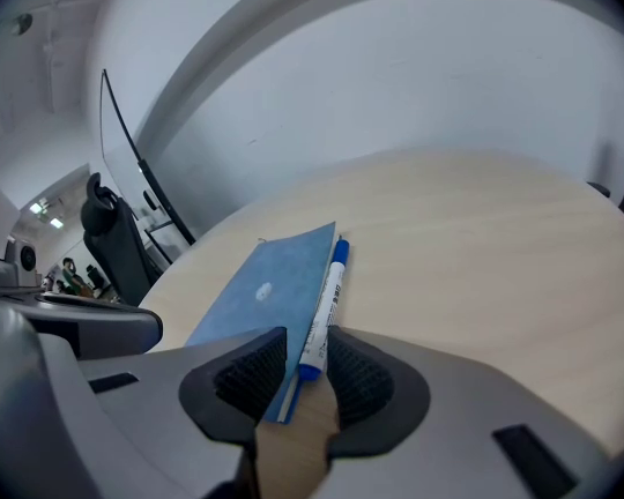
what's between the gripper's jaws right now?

the lower end of a white and blue marker

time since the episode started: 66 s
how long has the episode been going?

66 seconds

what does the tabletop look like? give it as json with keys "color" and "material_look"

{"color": "light tan", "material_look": "wood"}

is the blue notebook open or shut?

the blue notebook is shut.

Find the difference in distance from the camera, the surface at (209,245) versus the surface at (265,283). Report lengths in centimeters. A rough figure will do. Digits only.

25

